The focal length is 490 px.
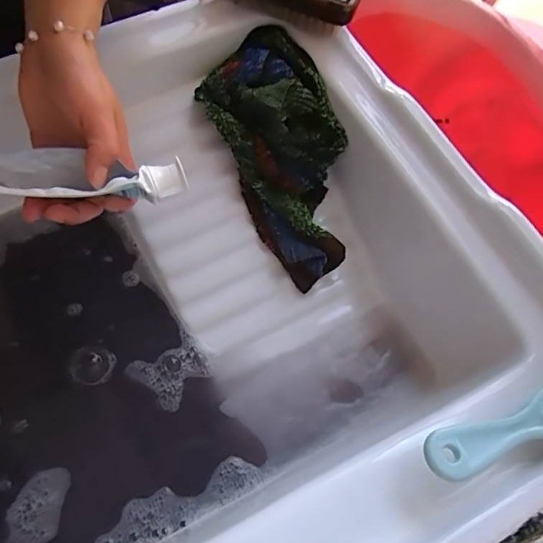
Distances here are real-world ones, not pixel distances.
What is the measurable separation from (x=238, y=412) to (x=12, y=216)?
0.966 feet

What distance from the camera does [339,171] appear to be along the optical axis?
0.499m

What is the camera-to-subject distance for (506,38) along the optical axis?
0.439 metres

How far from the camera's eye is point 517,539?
0.944 feet

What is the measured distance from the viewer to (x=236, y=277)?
0.476 metres

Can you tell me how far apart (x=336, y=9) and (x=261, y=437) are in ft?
1.261

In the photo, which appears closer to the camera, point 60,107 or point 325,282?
point 60,107

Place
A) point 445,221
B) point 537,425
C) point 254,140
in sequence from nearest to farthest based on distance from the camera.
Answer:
point 537,425
point 445,221
point 254,140

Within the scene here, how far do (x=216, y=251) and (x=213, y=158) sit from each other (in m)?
0.091

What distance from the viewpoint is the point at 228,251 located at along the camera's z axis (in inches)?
18.85

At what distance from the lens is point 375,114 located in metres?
0.446

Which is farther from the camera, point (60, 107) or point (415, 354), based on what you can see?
point (415, 354)

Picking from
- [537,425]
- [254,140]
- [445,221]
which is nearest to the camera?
[537,425]

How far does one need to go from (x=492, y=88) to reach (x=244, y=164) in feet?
1.379

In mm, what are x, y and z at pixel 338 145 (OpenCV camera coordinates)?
(62, -117, 462)

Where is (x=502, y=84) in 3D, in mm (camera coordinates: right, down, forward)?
(303, -247, 669)

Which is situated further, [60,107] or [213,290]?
[213,290]

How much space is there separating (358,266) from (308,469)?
200 mm

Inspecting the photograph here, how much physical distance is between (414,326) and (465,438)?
0.604 feet

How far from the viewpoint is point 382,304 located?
0.494 metres

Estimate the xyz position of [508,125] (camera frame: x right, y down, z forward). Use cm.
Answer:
(31.7, -19.5, 68.0)

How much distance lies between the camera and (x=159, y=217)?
0.469 meters

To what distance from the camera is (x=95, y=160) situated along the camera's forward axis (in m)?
0.319
